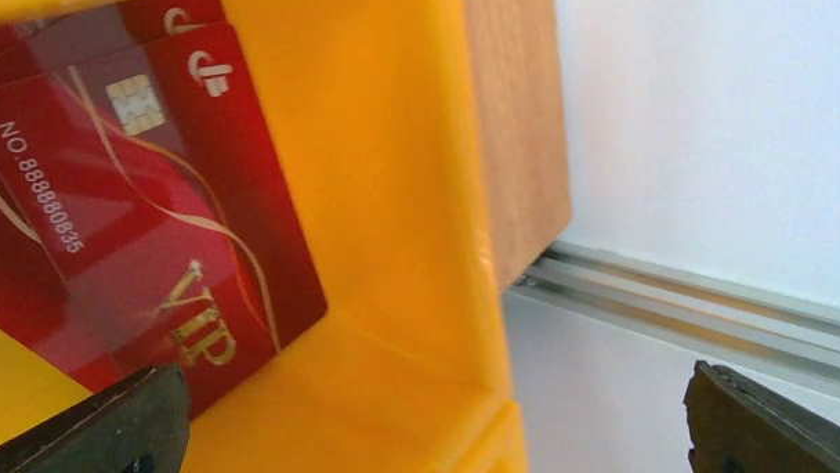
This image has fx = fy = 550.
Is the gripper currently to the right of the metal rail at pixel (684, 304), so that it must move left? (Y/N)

N.

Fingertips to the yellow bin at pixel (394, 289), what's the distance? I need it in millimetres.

Roughly 38 mm.

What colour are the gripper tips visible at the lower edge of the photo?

Black

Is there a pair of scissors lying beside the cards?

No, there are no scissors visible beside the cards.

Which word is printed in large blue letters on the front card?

The large letters are gold, reading "VIP"

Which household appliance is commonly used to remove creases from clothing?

An iron

